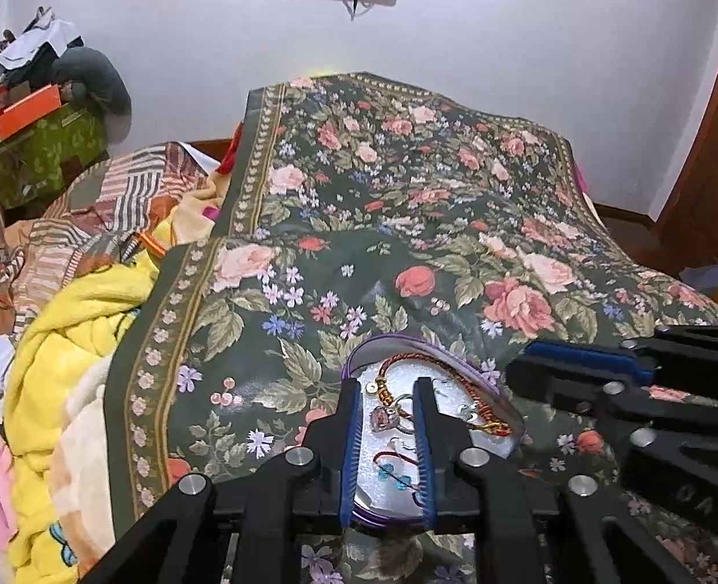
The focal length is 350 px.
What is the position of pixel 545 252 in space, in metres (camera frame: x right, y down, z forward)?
(0.187, -0.041, 0.320)

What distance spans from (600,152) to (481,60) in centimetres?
87.3

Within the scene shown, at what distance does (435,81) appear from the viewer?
1.256 m

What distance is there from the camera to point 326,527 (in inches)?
2.63

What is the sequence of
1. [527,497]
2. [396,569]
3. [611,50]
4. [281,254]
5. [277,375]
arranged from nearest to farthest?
[527,497] < [396,569] < [277,375] < [281,254] < [611,50]

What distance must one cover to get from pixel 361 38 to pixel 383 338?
1.365 meters

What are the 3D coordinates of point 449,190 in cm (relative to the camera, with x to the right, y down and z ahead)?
(12.5, -14.2, 46.9)

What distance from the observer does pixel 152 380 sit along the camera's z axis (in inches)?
7.45

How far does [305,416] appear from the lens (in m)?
0.184

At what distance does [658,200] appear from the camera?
5.328ft

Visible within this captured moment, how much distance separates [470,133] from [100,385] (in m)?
0.706

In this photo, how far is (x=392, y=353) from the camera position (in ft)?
0.643

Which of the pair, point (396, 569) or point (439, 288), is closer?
point (396, 569)

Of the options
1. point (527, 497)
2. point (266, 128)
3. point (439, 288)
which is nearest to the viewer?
point (527, 497)

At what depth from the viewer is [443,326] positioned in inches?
8.94

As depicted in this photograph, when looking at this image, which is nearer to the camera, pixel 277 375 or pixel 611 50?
pixel 277 375

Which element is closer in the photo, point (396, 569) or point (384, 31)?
point (396, 569)

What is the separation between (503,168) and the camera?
0.609 metres

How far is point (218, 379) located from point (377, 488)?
0.359 feet

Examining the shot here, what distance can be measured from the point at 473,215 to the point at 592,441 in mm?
279

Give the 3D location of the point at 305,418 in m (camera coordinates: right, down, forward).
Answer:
(-0.030, 0.069, 0.183)

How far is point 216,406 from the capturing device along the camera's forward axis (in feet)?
0.589

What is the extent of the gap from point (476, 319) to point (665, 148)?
2.298 metres
